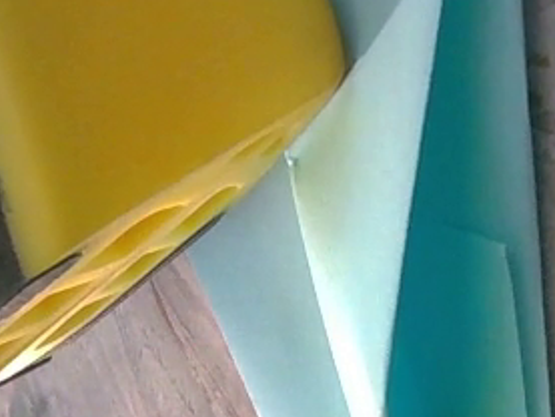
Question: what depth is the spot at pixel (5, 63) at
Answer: 6.9 cm

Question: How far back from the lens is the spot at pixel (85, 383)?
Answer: 25.6 cm

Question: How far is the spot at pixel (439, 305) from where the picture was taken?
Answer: 8.6 cm

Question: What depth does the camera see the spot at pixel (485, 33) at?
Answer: 7.6 cm

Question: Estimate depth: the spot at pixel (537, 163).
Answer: 7.5 cm

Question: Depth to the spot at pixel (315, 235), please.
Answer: 10.2 cm

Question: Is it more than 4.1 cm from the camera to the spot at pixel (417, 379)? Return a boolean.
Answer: true

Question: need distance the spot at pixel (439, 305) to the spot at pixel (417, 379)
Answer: 1.1 cm

